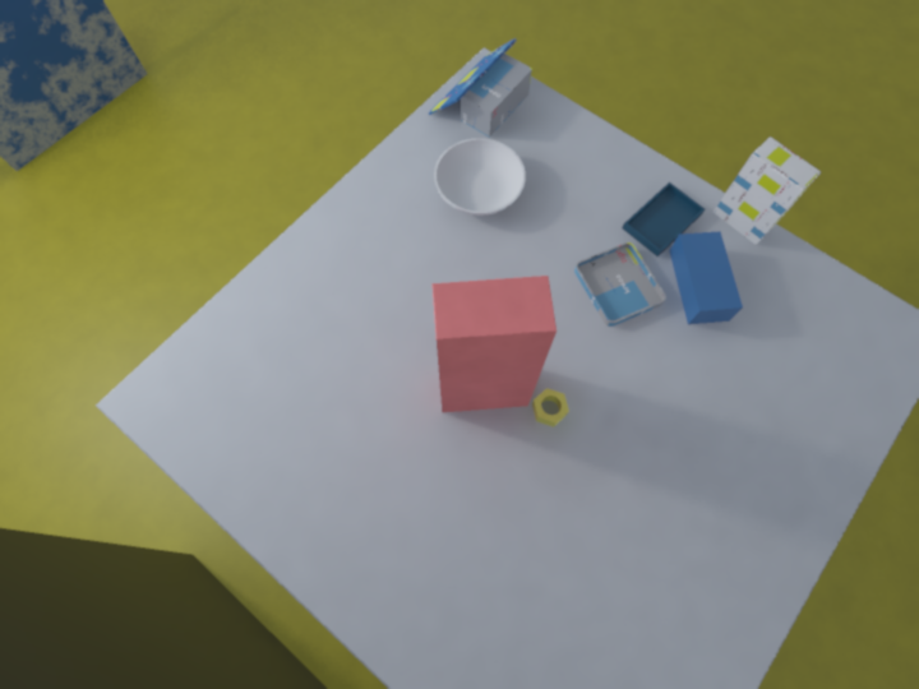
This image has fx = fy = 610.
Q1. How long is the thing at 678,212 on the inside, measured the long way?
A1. Around 0.094 metres.

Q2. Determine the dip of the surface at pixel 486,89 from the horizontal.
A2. Around 0°.

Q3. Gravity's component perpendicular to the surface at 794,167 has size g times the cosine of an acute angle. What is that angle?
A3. Around 0°.

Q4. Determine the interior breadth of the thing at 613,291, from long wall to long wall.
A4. Around 0.084 metres.

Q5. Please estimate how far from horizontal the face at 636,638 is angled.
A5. Around 0°.

